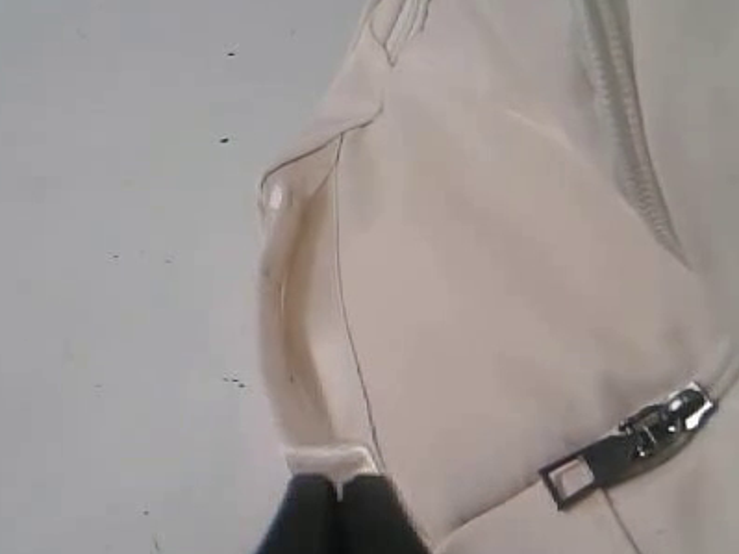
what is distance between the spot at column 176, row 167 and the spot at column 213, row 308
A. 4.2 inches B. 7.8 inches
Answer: A.
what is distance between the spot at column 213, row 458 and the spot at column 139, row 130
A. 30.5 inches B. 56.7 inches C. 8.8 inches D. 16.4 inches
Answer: C.
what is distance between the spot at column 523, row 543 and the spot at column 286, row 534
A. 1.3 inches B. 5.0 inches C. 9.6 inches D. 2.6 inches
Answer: B.
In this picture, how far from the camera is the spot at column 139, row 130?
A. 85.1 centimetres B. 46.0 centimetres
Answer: B.
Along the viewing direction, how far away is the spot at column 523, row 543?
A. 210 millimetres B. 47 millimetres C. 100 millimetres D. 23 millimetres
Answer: A.
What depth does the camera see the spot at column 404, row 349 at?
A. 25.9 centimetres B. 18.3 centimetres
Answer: A.
